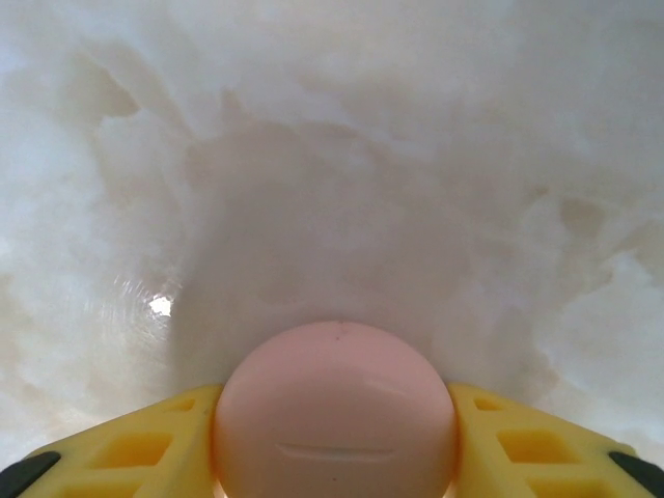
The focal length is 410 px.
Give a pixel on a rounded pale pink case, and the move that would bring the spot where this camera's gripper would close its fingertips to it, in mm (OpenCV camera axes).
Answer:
(334,405), offset (0, -8, -20)

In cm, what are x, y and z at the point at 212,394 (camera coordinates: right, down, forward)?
(-2.6, 3.0, 8.8)

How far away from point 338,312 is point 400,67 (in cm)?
4.9

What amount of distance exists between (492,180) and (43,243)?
9.1cm

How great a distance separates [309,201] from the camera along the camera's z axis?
81 millimetres

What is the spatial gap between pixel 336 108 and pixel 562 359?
0.240 feet

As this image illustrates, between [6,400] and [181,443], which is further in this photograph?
[6,400]

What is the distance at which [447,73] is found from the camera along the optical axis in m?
0.074

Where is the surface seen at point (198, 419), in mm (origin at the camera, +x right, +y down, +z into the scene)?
(-26, 32, 78)

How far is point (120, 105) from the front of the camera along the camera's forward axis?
0.075 m

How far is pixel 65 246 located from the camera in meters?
0.083

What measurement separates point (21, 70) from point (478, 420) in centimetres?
10.6

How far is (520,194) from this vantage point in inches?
3.16

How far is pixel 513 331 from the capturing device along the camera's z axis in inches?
3.48

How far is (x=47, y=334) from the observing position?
0.088 metres

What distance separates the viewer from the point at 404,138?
0.254ft
